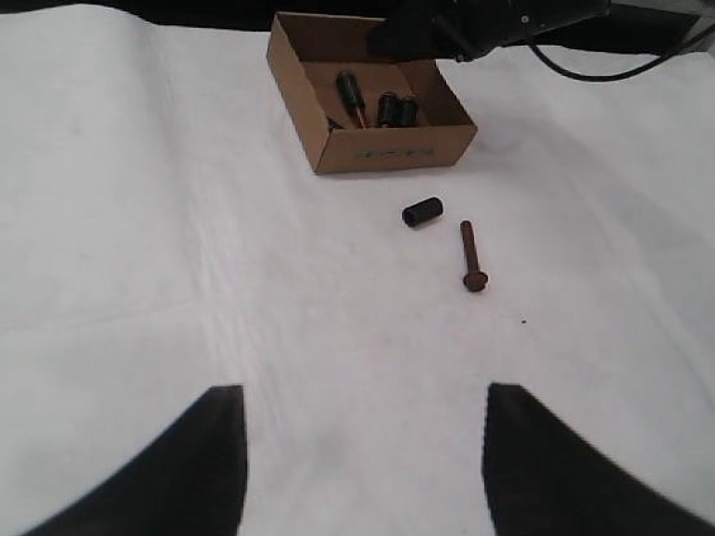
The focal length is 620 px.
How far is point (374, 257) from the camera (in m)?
0.522
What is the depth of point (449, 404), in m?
0.467
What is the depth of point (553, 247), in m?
0.597
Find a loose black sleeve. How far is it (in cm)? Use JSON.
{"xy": [421, 214], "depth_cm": 54.7}
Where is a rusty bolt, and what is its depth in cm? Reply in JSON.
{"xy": [470, 254], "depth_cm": 54.7}
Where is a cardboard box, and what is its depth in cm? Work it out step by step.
Position in the image: (389, 151)
Edge pixels: (281, 94), (449, 86)
Size in the image = sqrt((449 - 281)^2 + (94 - 86)^2) = 168 px
True size: about 16.4 cm
Distance from the camera = focal length * true size / size in the image = 620 * 16.4 / 168 = 60.5 cm
